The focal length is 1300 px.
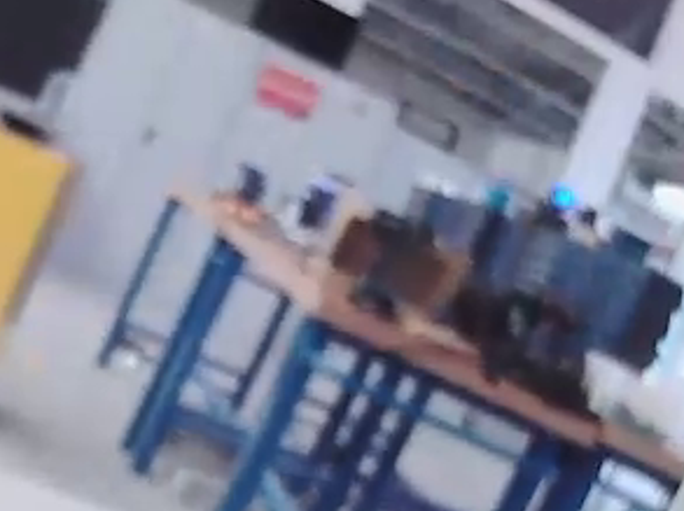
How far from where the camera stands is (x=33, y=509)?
105.2cm

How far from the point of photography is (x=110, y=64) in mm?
6214

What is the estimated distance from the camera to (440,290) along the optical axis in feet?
9.803

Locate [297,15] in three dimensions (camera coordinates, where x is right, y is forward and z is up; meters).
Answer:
(-0.202, 6.241, 1.188)

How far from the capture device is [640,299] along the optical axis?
2.996m

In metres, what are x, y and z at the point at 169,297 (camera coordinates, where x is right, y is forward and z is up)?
(-0.809, 6.021, -0.197)

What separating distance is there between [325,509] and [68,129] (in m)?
2.896

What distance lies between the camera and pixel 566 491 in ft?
9.856

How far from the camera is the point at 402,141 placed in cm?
638.2

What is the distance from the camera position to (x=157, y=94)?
20.494ft

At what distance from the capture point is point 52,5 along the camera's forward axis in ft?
20.212

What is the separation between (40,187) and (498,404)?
176.6 centimetres

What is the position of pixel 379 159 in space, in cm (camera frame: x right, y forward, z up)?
(18.9, 637.5, 47.6)

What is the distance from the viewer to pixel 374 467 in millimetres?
4006

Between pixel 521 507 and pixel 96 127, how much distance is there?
12.525 feet
